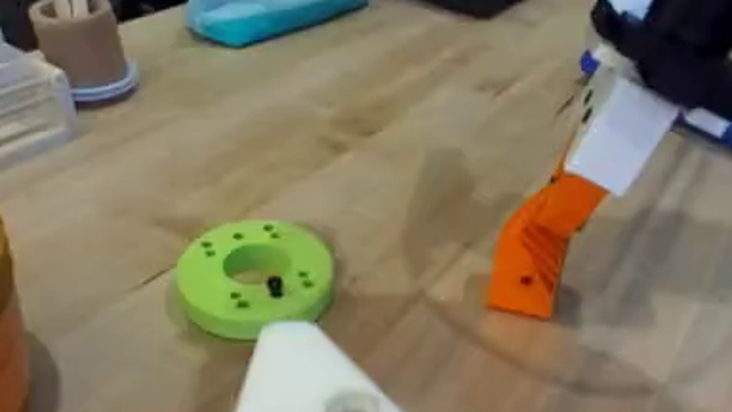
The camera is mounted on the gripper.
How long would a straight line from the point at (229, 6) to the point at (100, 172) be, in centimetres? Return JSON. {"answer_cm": 25.1}
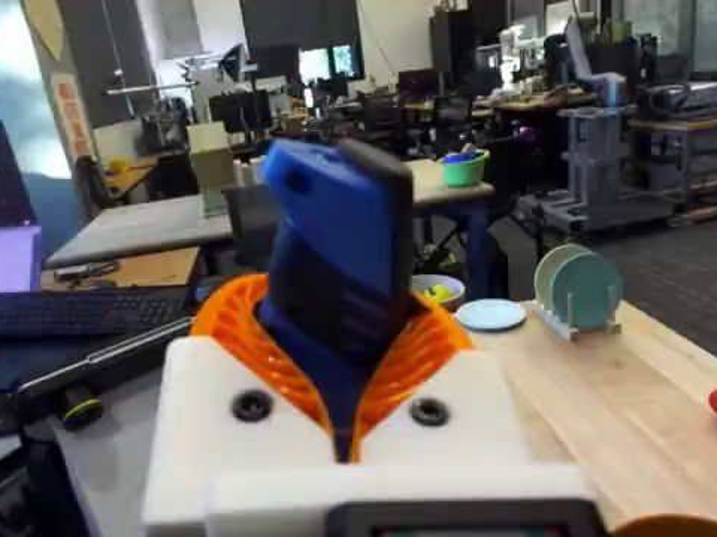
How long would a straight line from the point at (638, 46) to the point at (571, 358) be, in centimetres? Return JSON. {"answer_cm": 420.4}
